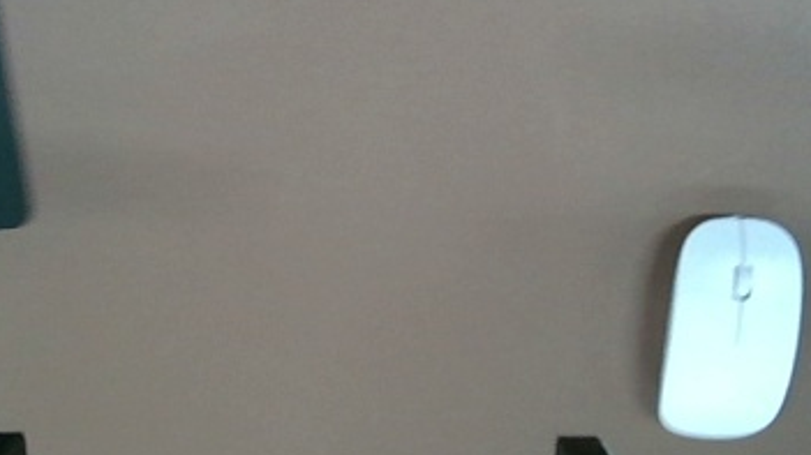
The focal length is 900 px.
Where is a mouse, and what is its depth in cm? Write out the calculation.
Position in the image: (738, 276)
Opposite edges: (720, 436), (747, 218)
Span in pixels = √((747 - 720)² + (436 - 218)²) = 220 px
Actual span ≈ 10.6 cm
Depth = focal length · actual span / span in pixels = 900 · 10.6 / 220 = 43.4 cm
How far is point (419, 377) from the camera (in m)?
0.447
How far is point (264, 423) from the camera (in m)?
0.459
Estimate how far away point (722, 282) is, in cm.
40.2
